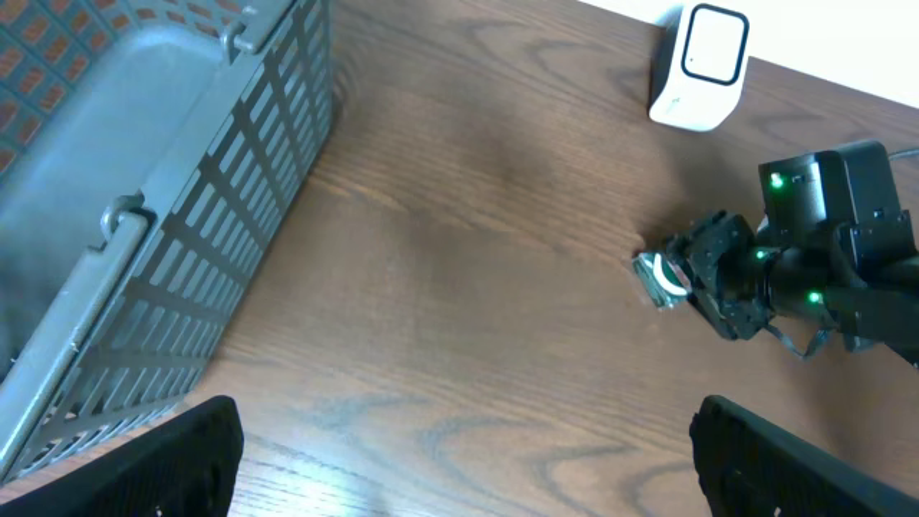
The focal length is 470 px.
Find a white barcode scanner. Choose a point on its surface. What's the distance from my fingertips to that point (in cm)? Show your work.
Where the fingertips would meet: at (457, 423), depth: about 9.5 cm
White barcode scanner: at (700, 62), depth: about 52.8 cm
Forward = object depth - fingertip depth = 52.8 - 9.5 = 43.3 cm
Right of the fingertips: about 27.2 cm
Down from the fingertips: about -25.7 cm
Straight-line distance = sqrt(forward^2 + right^2 + down^2) = sqrt(43.3^2 + 27.2^2 + (-25.7)^2) = 57.2 cm
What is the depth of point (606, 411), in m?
0.48
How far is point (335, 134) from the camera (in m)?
0.52
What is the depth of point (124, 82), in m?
0.49
